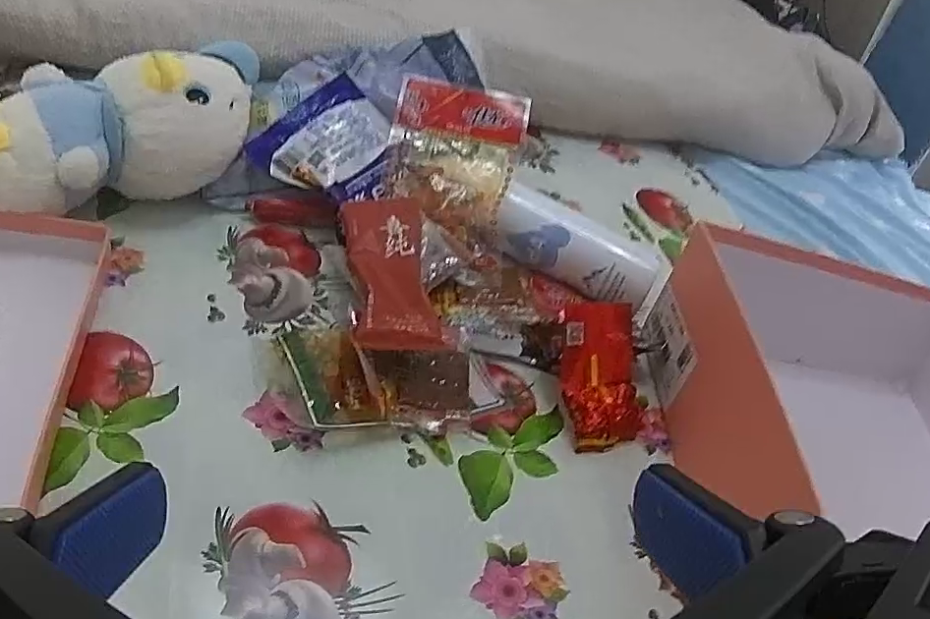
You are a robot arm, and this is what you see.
Left/right direction to push the orange box @ 847,394 to the plush duck: left.
Left/right direction to push the red foil pack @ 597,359 to the orange box @ 847,394: right.
Considering only the image's vertical axis, the way the plush duck lies from the red foil pack is up.
Toward the orange box @ 847,394, the plush duck must move in the image in this vertical direction: down.
